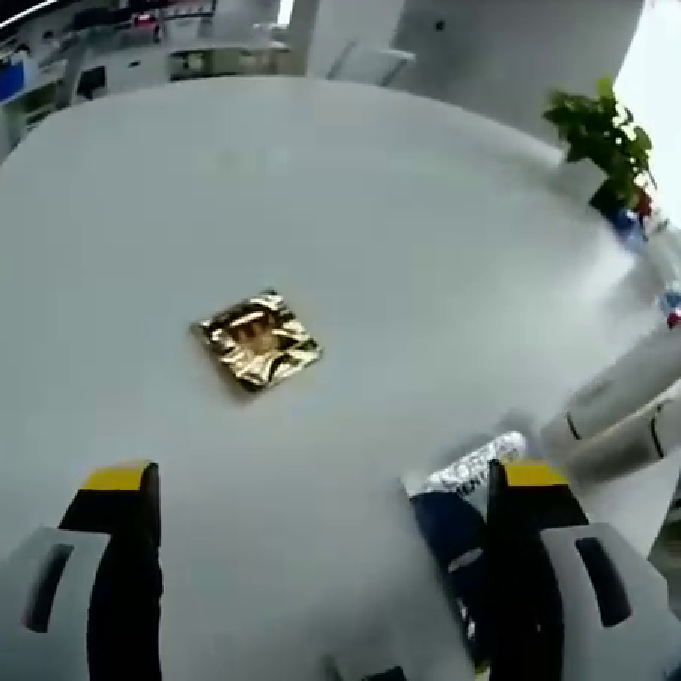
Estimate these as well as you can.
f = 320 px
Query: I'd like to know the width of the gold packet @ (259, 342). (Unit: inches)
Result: Approx. 2.4 in
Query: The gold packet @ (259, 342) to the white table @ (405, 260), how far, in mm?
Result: Approx. 151 mm
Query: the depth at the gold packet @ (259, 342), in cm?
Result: Approx. 19.8 cm
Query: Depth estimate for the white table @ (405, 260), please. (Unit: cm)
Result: Approx. 26.8 cm
